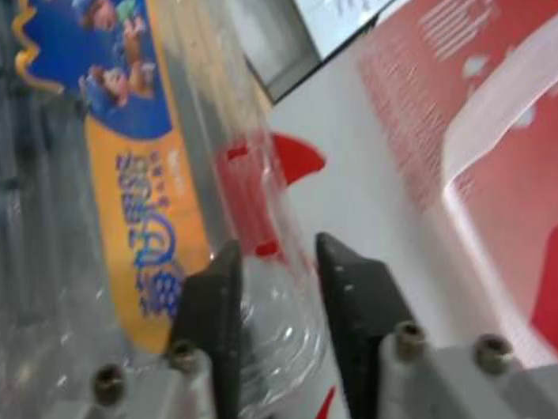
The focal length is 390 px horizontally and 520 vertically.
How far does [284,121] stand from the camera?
1.008ft

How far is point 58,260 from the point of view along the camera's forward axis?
0.502ft

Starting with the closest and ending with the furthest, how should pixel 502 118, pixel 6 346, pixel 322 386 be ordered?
pixel 6 346 → pixel 502 118 → pixel 322 386

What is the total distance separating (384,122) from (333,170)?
0.136ft

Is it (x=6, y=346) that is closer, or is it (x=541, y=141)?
(x=6, y=346)

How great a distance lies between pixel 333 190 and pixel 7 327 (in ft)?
0.673

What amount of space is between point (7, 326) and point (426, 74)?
0.262m

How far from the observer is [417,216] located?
25.2 cm

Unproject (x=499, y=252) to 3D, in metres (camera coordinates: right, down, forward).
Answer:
(0.125, 0.019, 0.227)

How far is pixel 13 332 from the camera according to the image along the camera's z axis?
0.133m

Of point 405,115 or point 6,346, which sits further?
point 405,115

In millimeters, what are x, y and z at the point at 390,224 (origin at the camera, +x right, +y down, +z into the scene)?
(72, 7, 257)

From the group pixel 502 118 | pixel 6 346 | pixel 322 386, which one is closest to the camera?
pixel 6 346

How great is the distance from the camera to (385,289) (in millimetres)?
107

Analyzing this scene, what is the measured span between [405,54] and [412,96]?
0.084 feet

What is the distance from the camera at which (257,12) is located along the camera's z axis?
8.911ft

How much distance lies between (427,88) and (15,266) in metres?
0.250

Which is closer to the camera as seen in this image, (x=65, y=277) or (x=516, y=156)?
(x=65, y=277)

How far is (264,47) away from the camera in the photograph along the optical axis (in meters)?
2.876

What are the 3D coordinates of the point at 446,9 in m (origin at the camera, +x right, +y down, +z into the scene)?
(0.112, -0.101, 0.274)

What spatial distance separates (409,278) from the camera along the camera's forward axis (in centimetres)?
24.6

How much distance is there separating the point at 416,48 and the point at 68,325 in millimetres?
251

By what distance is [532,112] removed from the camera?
234mm
